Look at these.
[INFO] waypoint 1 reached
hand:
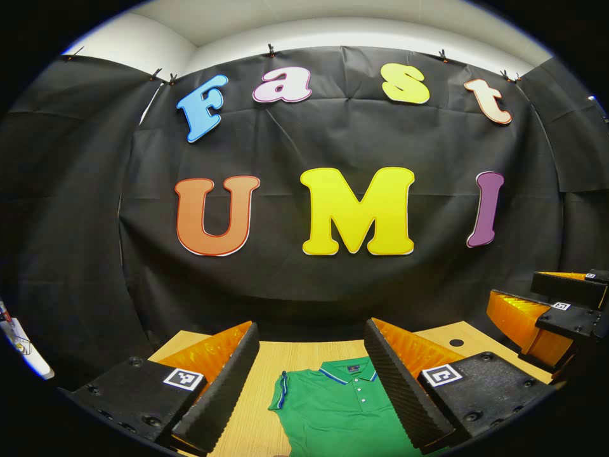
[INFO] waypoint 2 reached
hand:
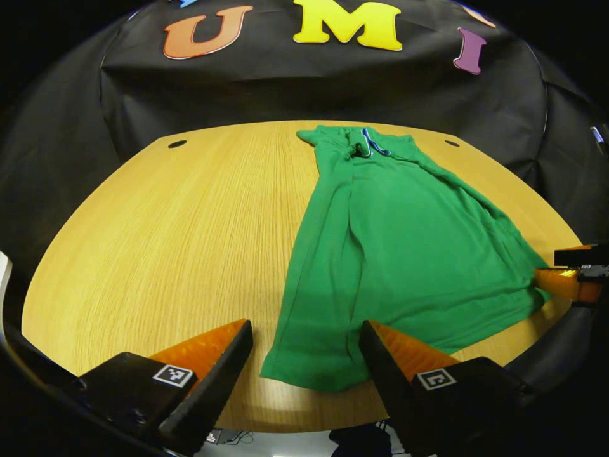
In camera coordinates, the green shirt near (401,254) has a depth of 17.8 centimetres.
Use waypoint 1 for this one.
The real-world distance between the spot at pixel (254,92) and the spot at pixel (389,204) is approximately 62.3 centimetres.
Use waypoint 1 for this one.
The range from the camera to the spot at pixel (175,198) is 56.3 centimetres.
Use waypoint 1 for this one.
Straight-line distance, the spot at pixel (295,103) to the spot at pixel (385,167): 37.1 centimetres.
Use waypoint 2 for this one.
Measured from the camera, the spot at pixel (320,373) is 10.6 centimetres away.
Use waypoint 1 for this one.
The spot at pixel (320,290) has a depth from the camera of 54.1 centimetres.
